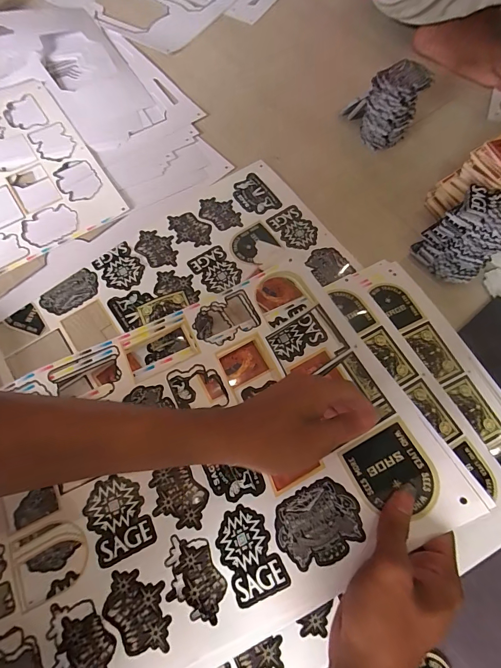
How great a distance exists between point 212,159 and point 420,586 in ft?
1.939

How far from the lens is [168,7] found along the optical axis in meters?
0.700

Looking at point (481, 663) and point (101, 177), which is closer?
point (481, 663)

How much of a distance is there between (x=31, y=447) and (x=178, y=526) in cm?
18.4

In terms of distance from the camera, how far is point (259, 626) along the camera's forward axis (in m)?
0.298

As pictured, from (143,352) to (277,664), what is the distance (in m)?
0.346

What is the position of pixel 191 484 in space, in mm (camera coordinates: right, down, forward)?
(-62, 157, 361)

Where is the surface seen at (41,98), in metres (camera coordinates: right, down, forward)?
(-0.353, -0.399, 0.586)

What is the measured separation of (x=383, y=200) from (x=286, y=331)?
0.969 ft

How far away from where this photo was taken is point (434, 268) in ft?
1.620

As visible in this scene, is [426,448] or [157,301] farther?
[157,301]

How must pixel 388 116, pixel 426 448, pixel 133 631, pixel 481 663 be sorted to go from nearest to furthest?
pixel 426 448 < pixel 133 631 < pixel 481 663 < pixel 388 116

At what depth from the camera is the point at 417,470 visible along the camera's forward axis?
0.905 ft

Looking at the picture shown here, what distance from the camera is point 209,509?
351 mm

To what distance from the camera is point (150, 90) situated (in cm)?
61.3

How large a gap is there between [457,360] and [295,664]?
0.356 metres

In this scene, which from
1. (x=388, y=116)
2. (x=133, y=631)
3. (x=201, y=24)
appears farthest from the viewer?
(x=201, y=24)

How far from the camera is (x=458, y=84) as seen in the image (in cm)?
64.3

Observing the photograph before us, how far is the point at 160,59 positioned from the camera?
63.6 cm

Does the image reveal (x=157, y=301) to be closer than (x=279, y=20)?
Yes

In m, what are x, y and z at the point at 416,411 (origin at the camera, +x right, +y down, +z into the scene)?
(0.139, 0.065, 0.290)

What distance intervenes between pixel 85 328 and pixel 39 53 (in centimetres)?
54.6

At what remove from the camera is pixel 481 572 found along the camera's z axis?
36.5cm
